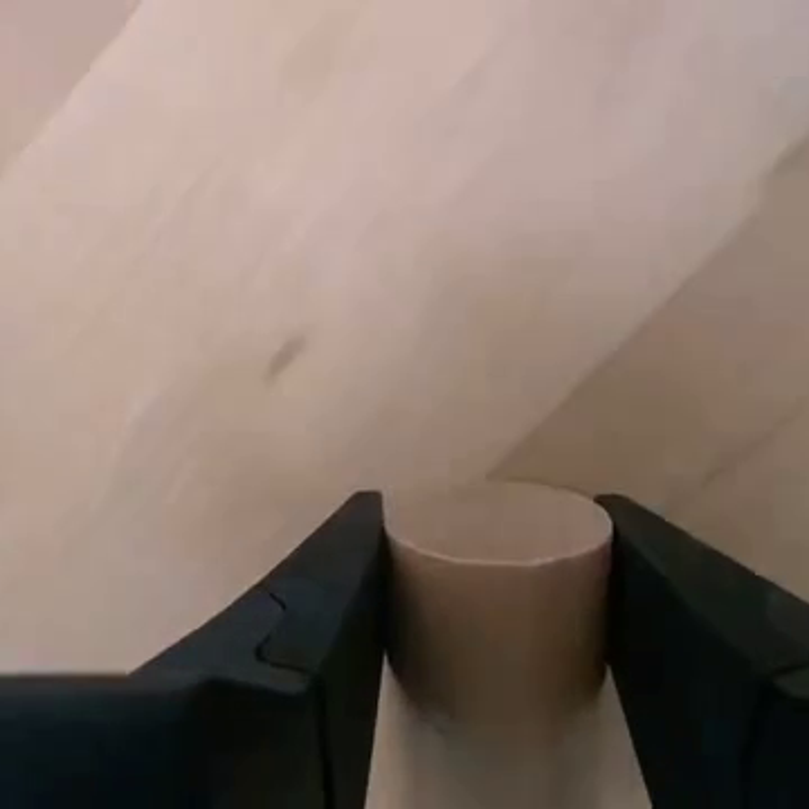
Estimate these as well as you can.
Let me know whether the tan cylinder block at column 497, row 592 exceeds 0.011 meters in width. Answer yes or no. Yes.
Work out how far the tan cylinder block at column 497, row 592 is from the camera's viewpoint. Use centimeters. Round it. The depth is 8 centimeters.
